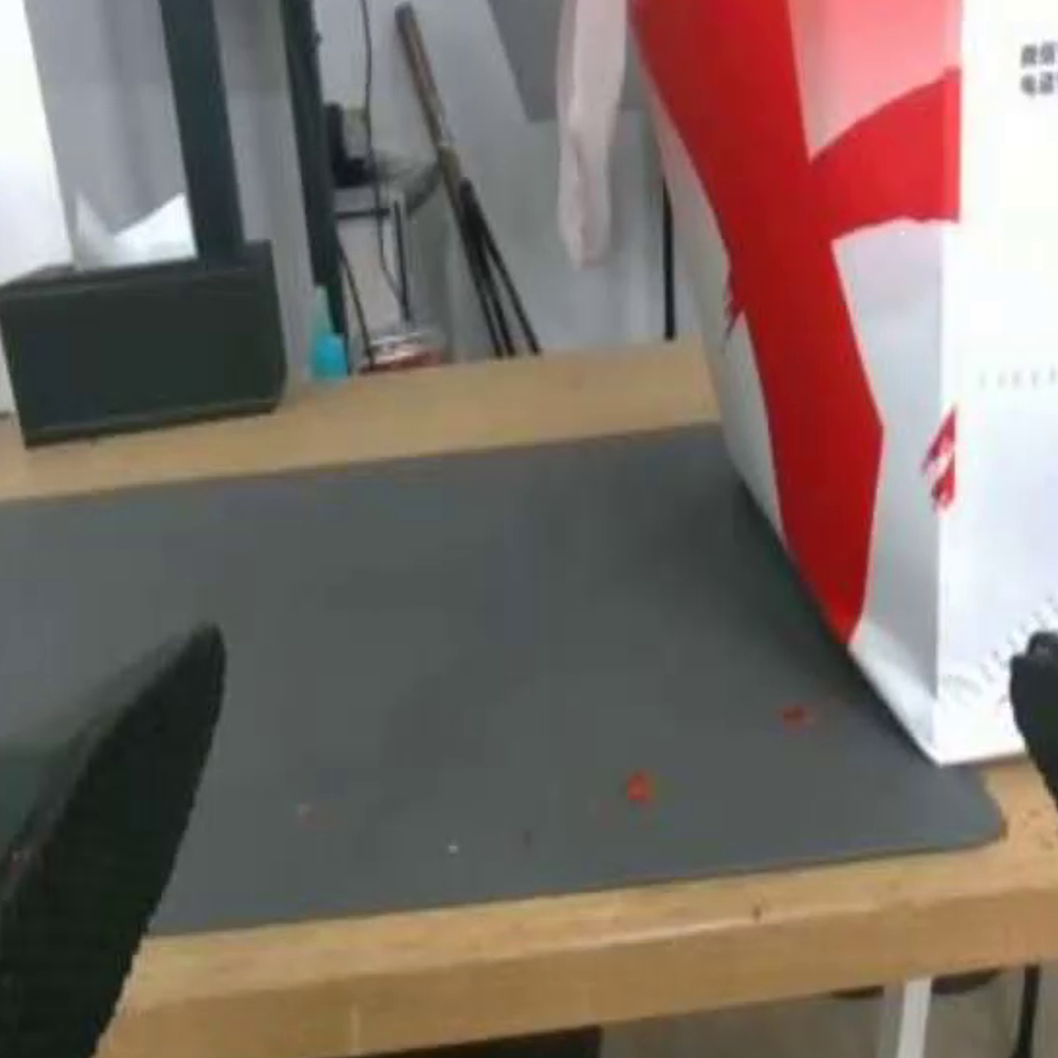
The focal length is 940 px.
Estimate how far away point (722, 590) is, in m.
0.42
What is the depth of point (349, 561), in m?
0.48
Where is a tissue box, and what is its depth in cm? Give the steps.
Location: (168, 341)
Opposite edges: (8, 361), (281, 322)
Span in pixels = sqrt((281 - 8)^2 + (361 - 322)^2) = 276 px
Actual span ≈ 21.0 cm
Distance from the camera = focal length * actual span / span in pixels = 940 * 21.0 / 276 = 71.5 cm
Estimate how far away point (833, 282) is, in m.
0.29
